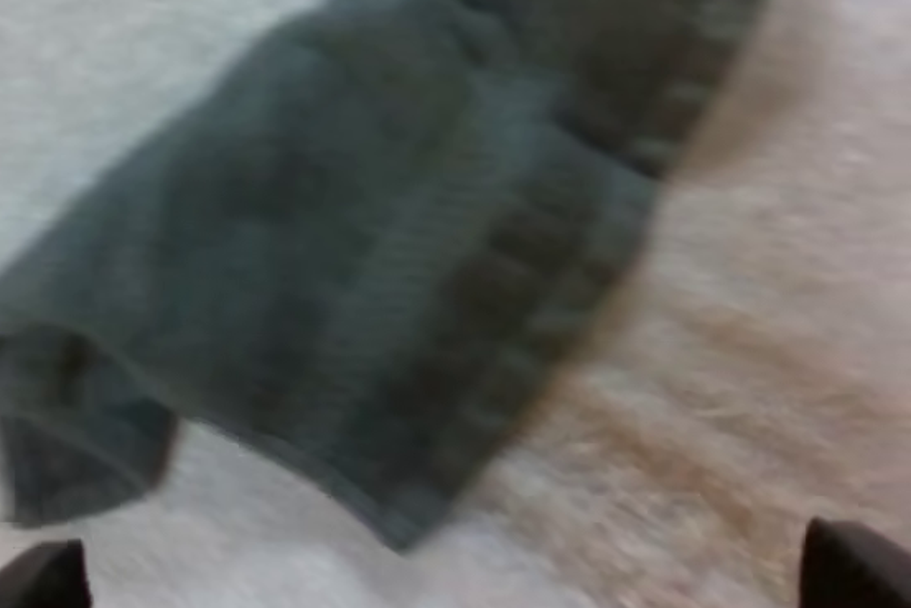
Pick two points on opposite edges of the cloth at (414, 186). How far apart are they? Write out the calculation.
Real span ≈ 14.5 cm
Edges: (271, 33), (566, 348)
Span in the image = sqrt((566 - 271)^2 + (348 - 33)^2) = 432 px
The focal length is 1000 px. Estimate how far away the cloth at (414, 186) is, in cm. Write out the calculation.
Depth = focal length * real span / span in the image = 1000 * 14.5 / 432 = 33.6 cm
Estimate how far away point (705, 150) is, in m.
0.341
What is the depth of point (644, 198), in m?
0.340
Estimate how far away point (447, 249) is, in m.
0.330
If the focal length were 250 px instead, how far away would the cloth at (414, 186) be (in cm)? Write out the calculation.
Depth = focal length * real span / span in the image = 250 * 14.5 / 432 = 8.4 cm
